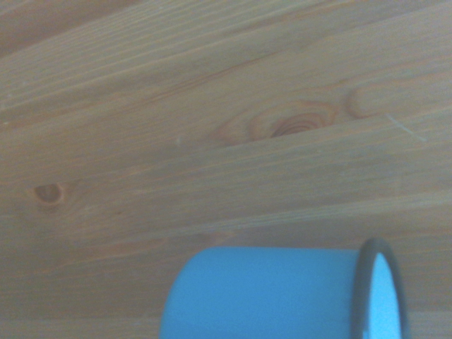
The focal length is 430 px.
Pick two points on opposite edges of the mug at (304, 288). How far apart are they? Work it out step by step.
Actual size ~ 10.3 cm
Opposite edges: (171, 288), (402, 288)
Apparent size = 402 - 171 = 231 px
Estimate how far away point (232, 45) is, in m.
0.25
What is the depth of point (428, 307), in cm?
19.6
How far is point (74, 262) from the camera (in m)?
0.28
